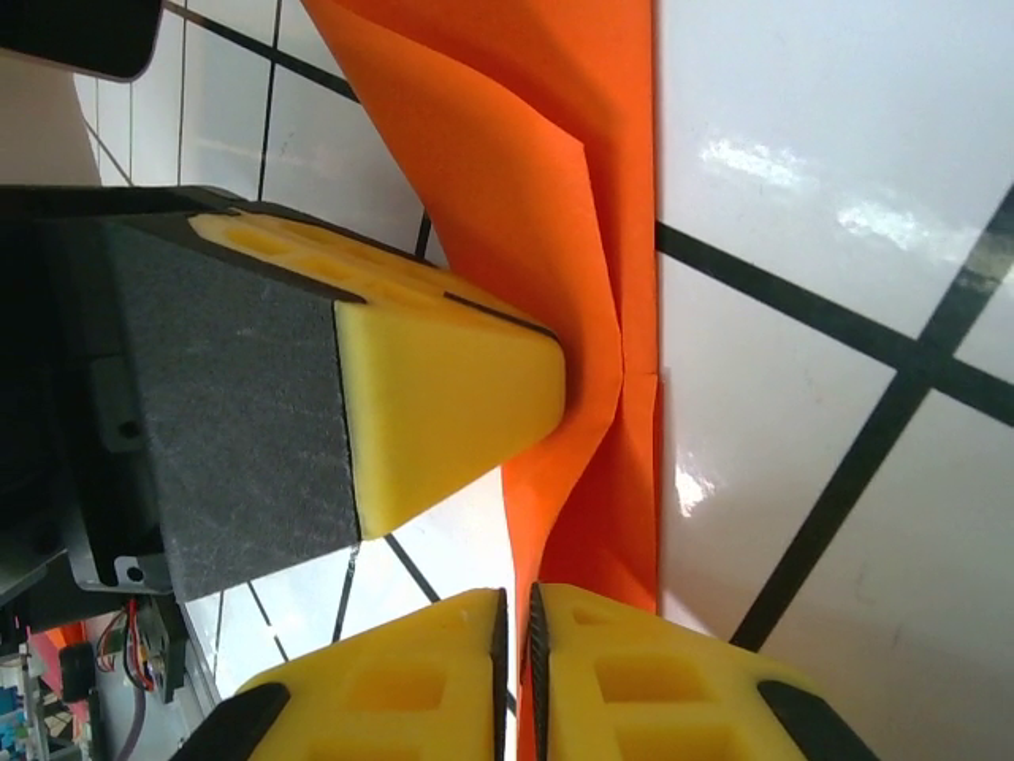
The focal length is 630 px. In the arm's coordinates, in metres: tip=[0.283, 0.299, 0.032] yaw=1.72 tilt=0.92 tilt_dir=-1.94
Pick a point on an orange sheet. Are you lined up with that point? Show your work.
Orange sheet: pixel (509, 110)
Where the gripper would land if it went straight down: (608, 584)
Gap right in the image ≈ -0.011 m
Gap up in the image ≈ 0.080 m
Image right, in the arm's axes = (cos(yaw), sin(yaw)) = (cos(1.72), sin(1.72)) = (-0.149, 0.989)
Image up, in the arm's axes = (-sin(yaw), cos(yaw)) = (-0.989, -0.149)
Move = gap right × image right + gap up × image up = -0.011 × (-0.149, 0.989) + 0.080 × (-0.989, -0.149) = (-0.077, -0.023) m
Target = tip + move = (0.283, 0.299) + (-0.077, -0.023) = (0.206, 0.276) m
Length of the move = √((-0.077)² + (-0.023)²) = 0.080 m
Lined up (within 0.02 m)? 0.080 ≥ 0.02, so no
